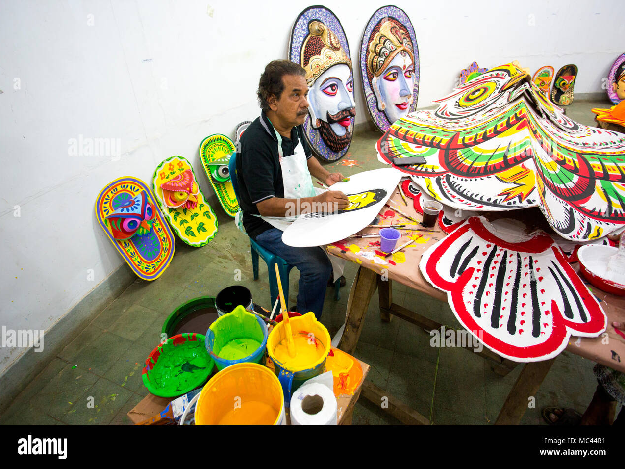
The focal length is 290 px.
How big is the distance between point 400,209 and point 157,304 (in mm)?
1901

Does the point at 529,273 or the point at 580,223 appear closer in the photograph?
the point at 529,273

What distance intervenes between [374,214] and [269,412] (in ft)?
3.11

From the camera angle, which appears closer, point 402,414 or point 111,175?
point 402,414

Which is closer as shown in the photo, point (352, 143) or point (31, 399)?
point (31, 399)

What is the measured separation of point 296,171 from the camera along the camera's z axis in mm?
1787

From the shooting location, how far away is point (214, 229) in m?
2.95

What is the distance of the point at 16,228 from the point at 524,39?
384 inches

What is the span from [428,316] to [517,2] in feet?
26.0

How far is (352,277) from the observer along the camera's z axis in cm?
254

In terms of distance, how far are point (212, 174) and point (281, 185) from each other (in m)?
1.49

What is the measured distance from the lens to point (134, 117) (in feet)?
7.29

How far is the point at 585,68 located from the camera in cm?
737

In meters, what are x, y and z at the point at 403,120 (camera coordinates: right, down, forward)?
(0.78, -0.97, 2.47)

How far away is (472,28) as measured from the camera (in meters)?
6.18

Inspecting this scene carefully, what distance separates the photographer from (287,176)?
1.77 metres

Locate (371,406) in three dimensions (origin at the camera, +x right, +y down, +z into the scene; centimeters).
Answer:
(33, 96, 162)

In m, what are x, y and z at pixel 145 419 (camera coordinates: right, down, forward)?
(-0.53, 0.59, 0.92)

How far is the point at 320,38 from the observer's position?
3.74m

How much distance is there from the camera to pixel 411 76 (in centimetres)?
489

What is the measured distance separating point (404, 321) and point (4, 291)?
2445mm

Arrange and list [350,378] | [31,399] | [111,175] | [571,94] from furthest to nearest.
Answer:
[571,94], [111,175], [31,399], [350,378]
